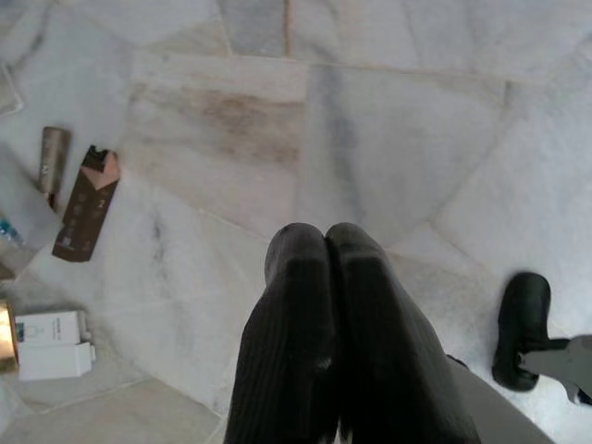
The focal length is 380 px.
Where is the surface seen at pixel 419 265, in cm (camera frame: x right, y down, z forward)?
(20.0, 7.3, 64.3)

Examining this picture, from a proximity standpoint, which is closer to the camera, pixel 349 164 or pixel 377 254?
pixel 377 254

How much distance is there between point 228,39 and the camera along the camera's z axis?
0.69 m

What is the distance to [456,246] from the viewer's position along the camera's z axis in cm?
64.0

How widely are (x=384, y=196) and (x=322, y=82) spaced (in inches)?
9.04

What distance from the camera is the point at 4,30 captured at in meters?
0.74

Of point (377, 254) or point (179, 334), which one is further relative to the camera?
point (179, 334)

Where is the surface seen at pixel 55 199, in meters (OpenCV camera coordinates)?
(-0.463, -0.043, 0.705)

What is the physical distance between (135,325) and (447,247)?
56.9 centimetres

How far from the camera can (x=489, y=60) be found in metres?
0.65

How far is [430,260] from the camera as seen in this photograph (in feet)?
2.11

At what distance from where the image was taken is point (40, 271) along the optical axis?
2.305 feet

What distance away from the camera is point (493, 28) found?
0.66 meters

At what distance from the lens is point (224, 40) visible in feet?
2.25

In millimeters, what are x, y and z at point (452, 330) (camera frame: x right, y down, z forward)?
(254, 183, 635)

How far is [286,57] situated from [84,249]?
19.73 inches

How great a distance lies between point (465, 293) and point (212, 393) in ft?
1.55

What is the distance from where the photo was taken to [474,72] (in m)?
0.65

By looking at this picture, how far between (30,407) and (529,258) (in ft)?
2.98

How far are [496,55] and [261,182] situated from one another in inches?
18.24

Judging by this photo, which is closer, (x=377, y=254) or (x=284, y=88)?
(x=377, y=254)
